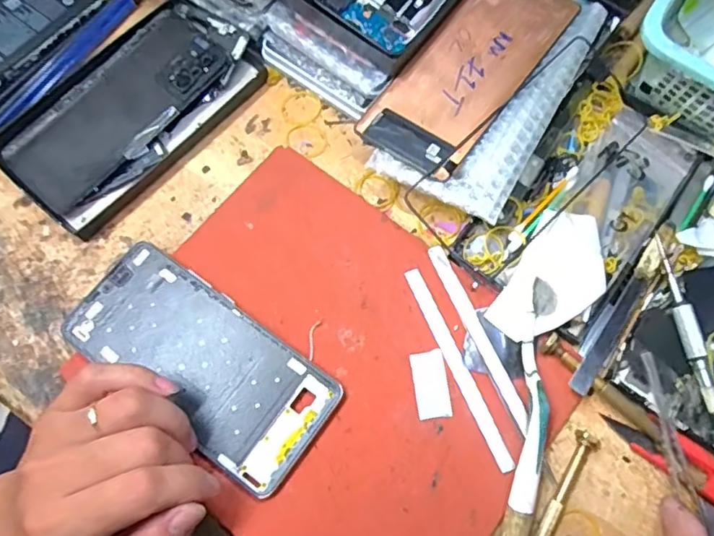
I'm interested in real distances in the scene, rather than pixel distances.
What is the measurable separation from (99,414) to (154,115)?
0.202 metres

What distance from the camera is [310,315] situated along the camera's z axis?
347 millimetres

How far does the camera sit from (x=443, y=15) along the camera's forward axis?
1.226 ft

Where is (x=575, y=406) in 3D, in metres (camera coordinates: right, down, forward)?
(0.131, 0.083, 0.329)

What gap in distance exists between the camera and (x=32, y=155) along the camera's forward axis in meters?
0.383

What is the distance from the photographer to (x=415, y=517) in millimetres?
310

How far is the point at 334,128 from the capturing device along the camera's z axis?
0.397 meters

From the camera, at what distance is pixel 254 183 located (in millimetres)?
382

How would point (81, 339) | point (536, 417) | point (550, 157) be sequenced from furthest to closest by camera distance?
point (550, 157)
point (81, 339)
point (536, 417)

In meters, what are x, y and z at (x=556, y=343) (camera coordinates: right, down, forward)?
(0.119, 0.045, 0.328)

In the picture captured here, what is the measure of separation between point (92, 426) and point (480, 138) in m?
0.269

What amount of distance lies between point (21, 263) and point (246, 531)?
8.71 inches

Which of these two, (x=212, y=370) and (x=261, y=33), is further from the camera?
(x=261, y=33)

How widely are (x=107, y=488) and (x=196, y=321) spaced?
0.108 m

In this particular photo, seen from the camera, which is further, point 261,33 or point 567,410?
point 261,33

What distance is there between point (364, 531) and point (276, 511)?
0.163ft

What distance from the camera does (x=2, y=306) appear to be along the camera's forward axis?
0.354 m

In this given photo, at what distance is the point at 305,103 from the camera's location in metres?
0.405

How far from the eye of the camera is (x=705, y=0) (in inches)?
14.18

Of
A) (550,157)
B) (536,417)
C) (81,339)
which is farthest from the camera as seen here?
(550,157)

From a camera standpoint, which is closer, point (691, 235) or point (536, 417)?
point (536, 417)

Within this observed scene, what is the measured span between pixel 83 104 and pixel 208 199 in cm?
11.1

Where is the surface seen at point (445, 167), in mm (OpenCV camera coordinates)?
(55, -62, 340)
